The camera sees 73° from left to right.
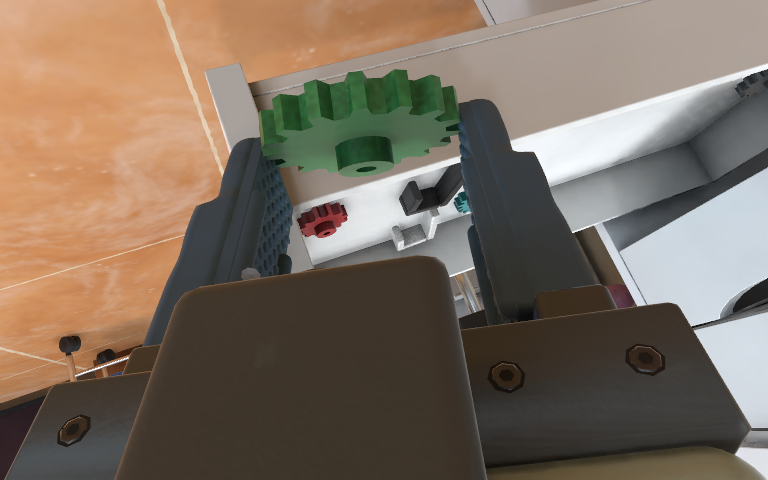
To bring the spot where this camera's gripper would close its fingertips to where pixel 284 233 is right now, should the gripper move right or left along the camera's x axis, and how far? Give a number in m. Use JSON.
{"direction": "left", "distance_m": 0.025}

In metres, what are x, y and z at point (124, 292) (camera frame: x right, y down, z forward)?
(-0.742, 0.150, 1.481)

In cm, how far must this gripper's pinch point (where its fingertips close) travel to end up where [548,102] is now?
13.7

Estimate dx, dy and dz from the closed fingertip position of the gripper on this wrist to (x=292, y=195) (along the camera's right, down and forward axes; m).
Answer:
(-0.035, 0.005, 0.065)

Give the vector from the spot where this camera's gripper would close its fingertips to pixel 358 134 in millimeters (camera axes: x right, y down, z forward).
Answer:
(-2, -3, -21)

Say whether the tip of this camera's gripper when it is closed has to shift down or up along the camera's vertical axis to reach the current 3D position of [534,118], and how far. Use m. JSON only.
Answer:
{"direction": "up", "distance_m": 0.034}

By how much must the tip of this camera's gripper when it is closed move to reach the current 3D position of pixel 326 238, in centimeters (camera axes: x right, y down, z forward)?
(-4.6, 2.3, 30.1)

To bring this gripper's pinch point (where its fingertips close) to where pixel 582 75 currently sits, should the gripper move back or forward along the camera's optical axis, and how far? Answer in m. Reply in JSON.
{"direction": "forward", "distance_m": 0.107}

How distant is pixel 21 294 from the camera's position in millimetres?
1244

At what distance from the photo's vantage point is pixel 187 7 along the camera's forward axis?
661 millimetres

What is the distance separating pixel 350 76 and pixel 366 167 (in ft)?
0.111

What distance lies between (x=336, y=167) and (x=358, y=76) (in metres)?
0.050

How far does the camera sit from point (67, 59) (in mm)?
666

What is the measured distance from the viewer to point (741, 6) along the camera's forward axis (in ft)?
0.967

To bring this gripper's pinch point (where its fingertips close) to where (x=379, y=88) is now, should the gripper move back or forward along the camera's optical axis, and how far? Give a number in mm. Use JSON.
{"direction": "back", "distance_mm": 32}

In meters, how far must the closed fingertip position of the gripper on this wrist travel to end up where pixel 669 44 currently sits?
0.215

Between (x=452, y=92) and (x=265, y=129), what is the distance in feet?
0.162

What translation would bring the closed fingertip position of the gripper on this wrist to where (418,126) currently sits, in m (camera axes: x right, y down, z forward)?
(0.014, -0.005, -0.020)

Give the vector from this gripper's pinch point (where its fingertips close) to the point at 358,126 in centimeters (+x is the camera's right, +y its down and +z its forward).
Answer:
(-0.2, -0.4, -2.7)

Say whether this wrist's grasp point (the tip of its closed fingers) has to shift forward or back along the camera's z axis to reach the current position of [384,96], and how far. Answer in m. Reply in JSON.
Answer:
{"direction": "back", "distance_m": 0.032}
